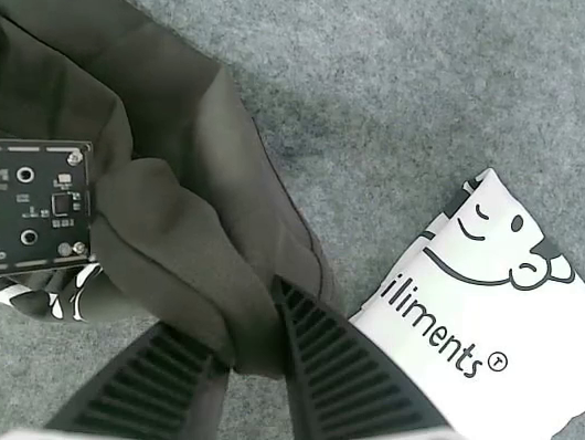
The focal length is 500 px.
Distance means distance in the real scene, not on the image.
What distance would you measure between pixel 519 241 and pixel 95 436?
0.962ft

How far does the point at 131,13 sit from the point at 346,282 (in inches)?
7.42

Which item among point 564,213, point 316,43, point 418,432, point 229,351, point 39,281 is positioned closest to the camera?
point 418,432

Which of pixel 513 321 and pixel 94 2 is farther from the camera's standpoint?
pixel 513 321

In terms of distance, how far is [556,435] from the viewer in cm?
33.9

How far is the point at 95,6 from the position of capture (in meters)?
0.248

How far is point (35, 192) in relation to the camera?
148 millimetres

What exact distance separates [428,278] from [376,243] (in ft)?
0.121

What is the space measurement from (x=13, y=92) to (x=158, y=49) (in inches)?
2.83

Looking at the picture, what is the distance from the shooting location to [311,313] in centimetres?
11.7

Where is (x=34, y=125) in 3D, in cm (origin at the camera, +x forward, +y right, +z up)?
(24.5, -12.6, 4.6)

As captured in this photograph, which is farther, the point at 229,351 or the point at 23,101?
the point at 23,101

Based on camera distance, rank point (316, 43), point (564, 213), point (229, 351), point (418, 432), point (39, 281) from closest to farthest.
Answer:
1. point (418, 432)
2. point (229, 351)
3. point (39, 281)
4. point (316, 43)
5. point (564, 213)

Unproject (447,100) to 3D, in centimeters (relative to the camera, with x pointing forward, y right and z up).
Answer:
(30.2, 9.5, 7.3)

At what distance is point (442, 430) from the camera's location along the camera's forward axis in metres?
0.078

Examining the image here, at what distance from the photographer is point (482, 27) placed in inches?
11.85

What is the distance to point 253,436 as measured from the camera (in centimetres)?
29.6

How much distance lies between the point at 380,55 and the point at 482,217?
0.118 meters

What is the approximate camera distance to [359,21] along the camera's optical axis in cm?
28.5

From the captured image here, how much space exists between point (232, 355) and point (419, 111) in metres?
0.228

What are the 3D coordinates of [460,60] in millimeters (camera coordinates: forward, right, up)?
(300, 102, 97)

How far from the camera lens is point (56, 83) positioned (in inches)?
9.60

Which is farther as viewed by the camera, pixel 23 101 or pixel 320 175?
pixel 320 175
